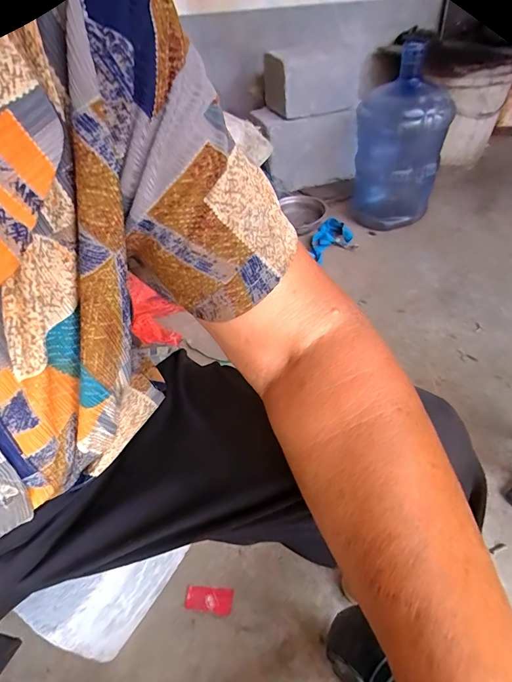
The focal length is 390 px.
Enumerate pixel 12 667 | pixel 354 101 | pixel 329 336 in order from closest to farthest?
pixel 329 336 < pixel 12 667 < pixel 354 101

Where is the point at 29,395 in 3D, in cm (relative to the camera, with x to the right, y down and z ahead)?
(-11.2, 2.7, 19.2)

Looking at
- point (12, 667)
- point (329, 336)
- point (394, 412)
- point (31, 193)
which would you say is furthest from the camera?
point (12, 667)

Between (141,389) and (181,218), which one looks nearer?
(181,218)

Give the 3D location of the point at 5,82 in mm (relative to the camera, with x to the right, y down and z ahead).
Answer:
(-92, -95, 143)

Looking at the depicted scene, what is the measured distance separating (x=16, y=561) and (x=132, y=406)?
13.3 cm

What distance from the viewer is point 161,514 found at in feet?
0.932

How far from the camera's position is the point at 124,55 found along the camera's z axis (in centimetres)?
16.1

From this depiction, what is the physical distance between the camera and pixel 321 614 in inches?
20.83

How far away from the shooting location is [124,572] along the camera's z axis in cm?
44.0

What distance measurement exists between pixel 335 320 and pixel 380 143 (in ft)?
3.118

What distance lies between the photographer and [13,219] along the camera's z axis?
150 millimetres

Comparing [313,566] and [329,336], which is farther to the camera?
[313,566]

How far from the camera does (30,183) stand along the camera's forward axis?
155 millimetres

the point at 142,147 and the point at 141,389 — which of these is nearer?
the point at 142,147

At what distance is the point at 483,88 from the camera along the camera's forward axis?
3.684ft

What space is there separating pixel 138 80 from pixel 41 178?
5.7 centimetres

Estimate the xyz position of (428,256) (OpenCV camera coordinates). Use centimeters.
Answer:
(46.7, -23.0, 105.4)

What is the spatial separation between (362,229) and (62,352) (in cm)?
112.3

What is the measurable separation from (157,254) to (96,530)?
0.216m

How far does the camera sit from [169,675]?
491 mm

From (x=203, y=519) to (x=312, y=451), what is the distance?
0.419 ft

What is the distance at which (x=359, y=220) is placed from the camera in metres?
1.236
